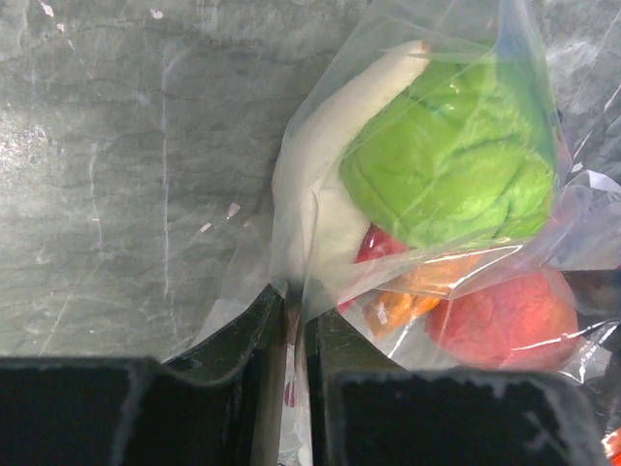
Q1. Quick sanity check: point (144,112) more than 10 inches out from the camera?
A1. No

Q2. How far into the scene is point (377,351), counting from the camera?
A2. 83 millimetres

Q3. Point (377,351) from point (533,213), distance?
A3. 84 millimetres

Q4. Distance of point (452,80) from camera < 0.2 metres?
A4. Yes

